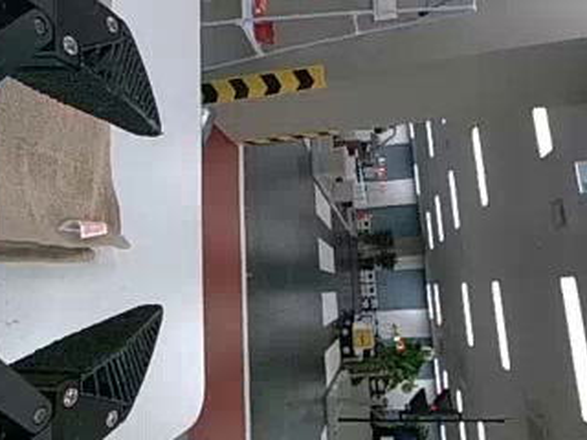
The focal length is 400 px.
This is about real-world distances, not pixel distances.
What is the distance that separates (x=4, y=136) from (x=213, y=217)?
2.462m

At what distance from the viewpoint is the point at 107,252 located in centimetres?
36.3

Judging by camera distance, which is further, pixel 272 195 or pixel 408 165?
pixel 408 165

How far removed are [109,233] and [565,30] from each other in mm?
2384

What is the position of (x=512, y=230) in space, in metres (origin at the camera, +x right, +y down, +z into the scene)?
(2.809, 0.130, 4.952)

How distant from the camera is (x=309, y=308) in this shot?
545.6 cm

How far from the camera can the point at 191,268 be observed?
0.506 metres

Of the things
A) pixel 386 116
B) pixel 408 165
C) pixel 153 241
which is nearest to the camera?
pixel 153 241

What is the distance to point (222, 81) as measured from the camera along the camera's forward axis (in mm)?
2305

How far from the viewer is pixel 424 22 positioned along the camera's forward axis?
200.8 cm

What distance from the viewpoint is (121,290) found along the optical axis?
37.6cm

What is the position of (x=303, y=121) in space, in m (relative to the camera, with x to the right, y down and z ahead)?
(0.071, -0.664, 2.694)

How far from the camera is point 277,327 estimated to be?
3925 millimetres

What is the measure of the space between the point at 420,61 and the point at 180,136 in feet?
6.227

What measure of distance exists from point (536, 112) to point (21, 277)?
4.580 metres

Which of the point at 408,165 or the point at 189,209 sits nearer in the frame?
the point at 189,209

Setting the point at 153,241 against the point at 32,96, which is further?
the point at 153,241

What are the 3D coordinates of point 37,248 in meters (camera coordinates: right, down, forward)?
(-0.180, 0.020, 0.287)

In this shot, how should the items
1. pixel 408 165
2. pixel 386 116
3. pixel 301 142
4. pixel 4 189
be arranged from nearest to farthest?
1. pixel 4 189
2. pixel 386 116
3. pixel 301 142
4. pixel 408 165

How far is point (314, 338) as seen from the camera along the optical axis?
18.559ft

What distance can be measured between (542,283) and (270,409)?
10.212 ft

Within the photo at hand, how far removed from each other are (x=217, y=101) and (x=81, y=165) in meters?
2.168

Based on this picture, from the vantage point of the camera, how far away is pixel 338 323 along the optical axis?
26.730 feet
